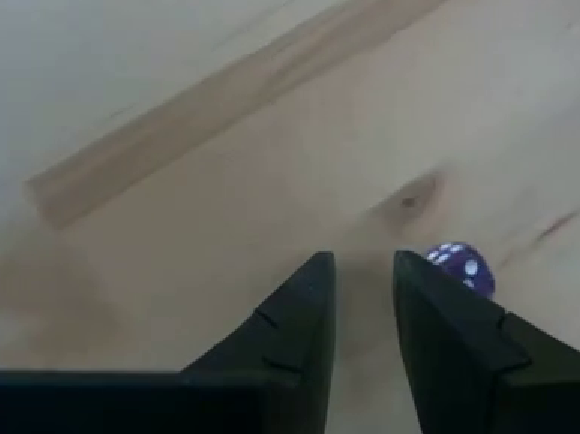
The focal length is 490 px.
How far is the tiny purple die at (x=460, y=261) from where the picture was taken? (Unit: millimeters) 115 millimetres
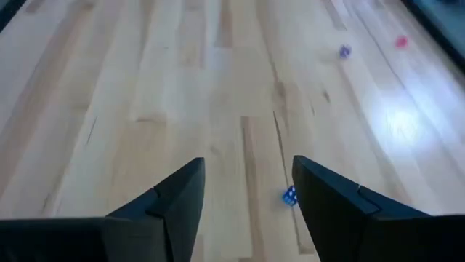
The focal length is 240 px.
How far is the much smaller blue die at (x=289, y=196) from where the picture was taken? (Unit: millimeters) 243 millimetres
